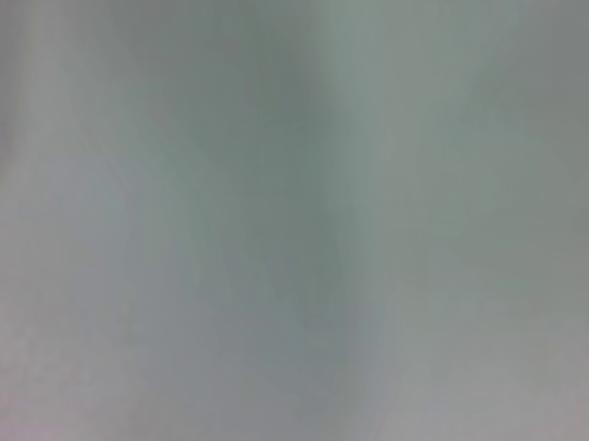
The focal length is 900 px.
Point (534,140) and point (476,82): distance? Answer in cm.
Answer: 2.3
At what distance from the camera does point (494,70) appear? Answer in cm.
Answer: 25.4
What's the camera's distance to point (467,197)? Answer in cm.
Answer: 24.6
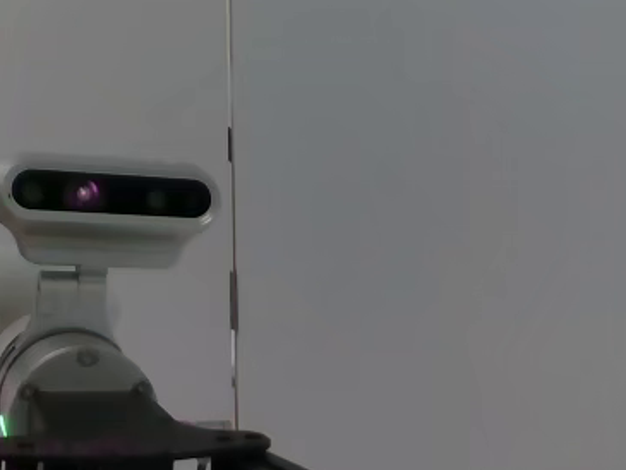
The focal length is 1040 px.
Point (597,69) and point (511,59): distance? Answer in cm.
Answer: 6.3
At what distance from the camera does point (158,379) appear? Answer in cm.
Answer: 75.9
What's the camera's distance to point (597,69)? Answer in cm.
Answer: 77.2
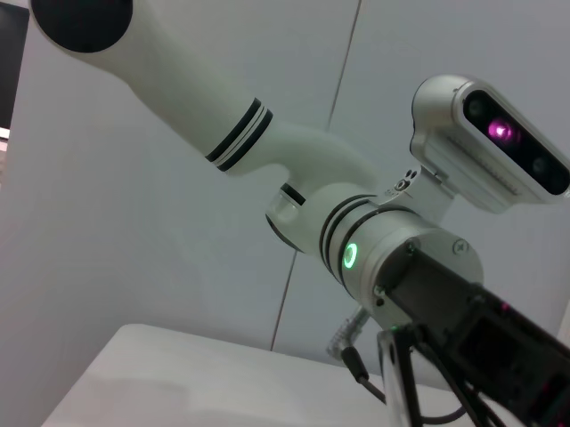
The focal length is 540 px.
Point (202,334) and point (330,44): distance? Answer in cm.
Answer: 41.2
At what distance from the camera does point (330,44) appear? Answer in cm.
Answer: 67.7
What's the camera's distance to point (372,342)? Answer in cm.
Answer: 73.7
